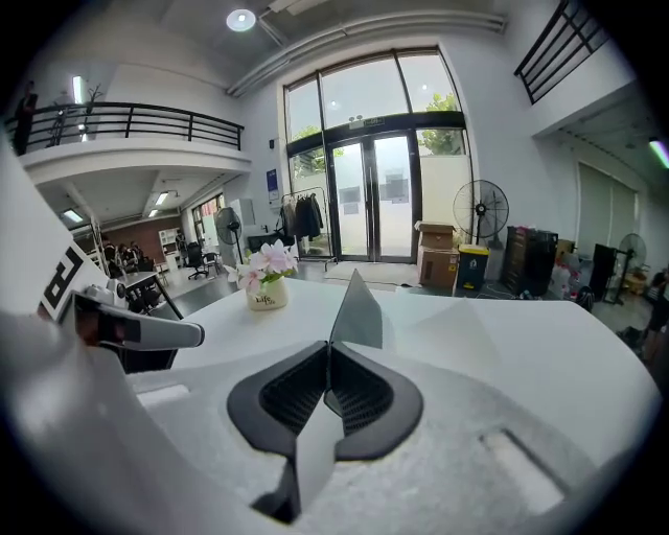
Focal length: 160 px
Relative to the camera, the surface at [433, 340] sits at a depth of 24.8 centimetres.
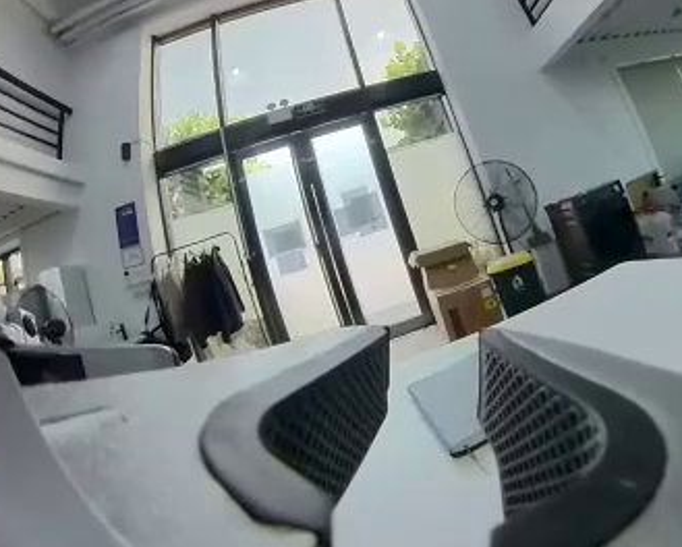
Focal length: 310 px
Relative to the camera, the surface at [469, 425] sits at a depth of 38.4 centimetres.
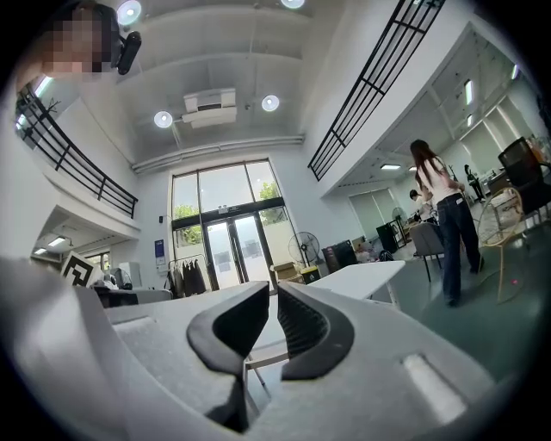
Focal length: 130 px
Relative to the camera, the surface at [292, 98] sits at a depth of 351.0 centimetres.
